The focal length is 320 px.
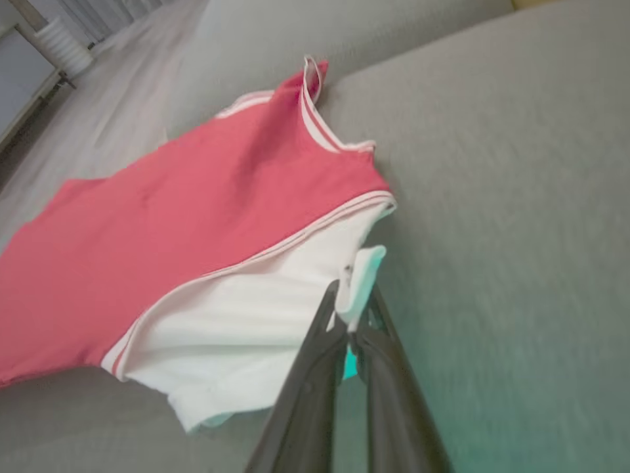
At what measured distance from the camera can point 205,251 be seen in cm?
21.2

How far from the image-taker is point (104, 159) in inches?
60.28

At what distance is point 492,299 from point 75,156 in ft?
6.768

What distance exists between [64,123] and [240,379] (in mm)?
2662

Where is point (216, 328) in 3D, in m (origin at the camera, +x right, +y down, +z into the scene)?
(-0.046, 0.043, 0.153)

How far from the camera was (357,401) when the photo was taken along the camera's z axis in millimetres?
138

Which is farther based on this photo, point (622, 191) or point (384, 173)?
point (384, 173)

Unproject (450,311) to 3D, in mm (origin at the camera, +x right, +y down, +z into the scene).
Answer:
(64, 35, 144)

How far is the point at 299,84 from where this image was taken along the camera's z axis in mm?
296

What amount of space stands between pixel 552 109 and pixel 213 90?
45.5cm

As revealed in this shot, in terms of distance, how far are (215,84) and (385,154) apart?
387mm

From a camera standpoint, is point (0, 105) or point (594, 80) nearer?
point (594, 80)

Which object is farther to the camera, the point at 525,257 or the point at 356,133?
the point at 356,133

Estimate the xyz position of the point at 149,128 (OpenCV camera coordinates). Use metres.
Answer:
(-0.716, -0.467, 1.513)

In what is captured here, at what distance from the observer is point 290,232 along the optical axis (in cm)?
18.9

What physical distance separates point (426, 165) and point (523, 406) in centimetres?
14.2

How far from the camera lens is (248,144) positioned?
0.844ft

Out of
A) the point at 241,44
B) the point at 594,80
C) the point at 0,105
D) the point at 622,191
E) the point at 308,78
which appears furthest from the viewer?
the point at 0,105

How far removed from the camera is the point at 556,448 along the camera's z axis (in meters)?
0.103

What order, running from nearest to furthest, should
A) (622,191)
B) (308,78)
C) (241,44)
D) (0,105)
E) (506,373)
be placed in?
(506,373) < (622,191) < (308,78) < (241,44) < (0,105)

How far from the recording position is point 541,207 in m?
0.155

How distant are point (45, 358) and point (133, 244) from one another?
0.295 ft

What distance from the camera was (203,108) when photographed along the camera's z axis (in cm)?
50.9
